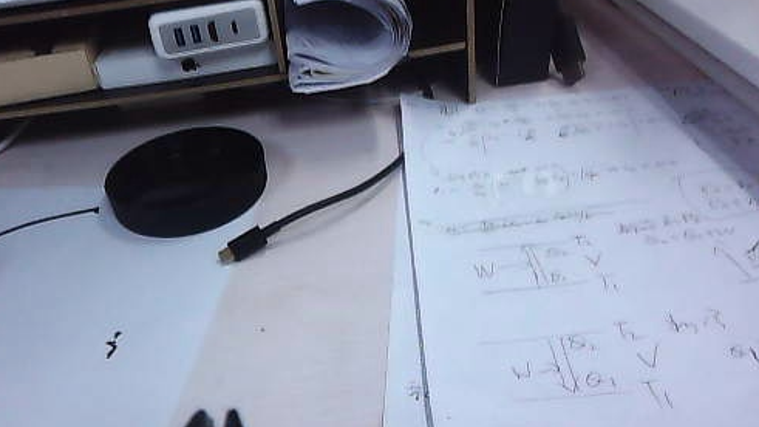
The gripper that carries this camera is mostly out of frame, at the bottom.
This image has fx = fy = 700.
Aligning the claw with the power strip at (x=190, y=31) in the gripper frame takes 6 cm to the left and 9 cm down.
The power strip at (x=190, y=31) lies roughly 39 cm from the fingertips.
